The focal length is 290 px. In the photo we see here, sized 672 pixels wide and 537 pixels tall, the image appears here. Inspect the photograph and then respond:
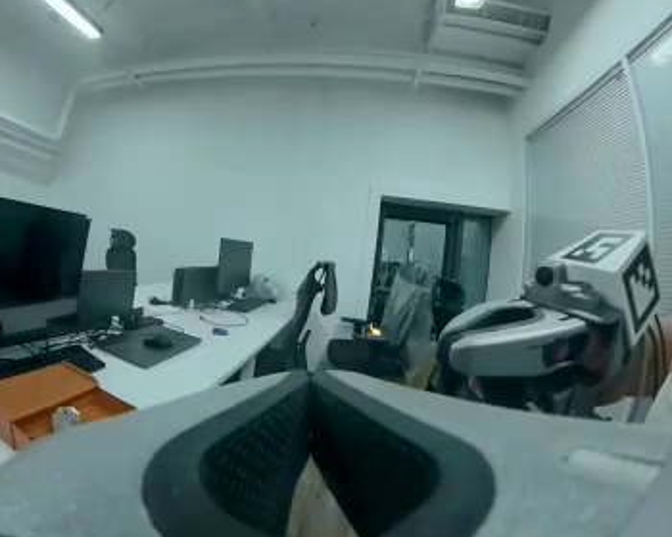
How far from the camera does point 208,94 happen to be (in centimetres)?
259.9

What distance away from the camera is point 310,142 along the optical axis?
254.6 cm

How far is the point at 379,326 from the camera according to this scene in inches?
102.68

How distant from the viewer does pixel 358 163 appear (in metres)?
2.526

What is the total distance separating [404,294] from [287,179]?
145.7 centimetres

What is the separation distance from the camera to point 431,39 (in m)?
1.989

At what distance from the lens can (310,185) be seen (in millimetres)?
2558

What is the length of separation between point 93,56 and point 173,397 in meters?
4.363

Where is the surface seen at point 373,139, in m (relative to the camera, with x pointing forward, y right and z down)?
(2.509, 0.362, -1.188)

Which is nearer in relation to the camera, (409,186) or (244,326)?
(244,326)

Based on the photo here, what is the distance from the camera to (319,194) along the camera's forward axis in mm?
2554

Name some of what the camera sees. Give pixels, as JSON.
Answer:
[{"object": "container", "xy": [39, 403]}]

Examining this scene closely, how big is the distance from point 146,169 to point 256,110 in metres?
1.393

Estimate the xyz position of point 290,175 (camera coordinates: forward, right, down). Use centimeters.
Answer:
(256.7, -41.3, -86.2)

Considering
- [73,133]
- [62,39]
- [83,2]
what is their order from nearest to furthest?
[83,2]
[62,39]
[73,133]

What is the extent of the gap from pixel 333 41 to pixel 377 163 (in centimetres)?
152.0

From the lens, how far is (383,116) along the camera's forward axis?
2.495 meters

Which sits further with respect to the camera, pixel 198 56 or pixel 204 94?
pixel 204 94
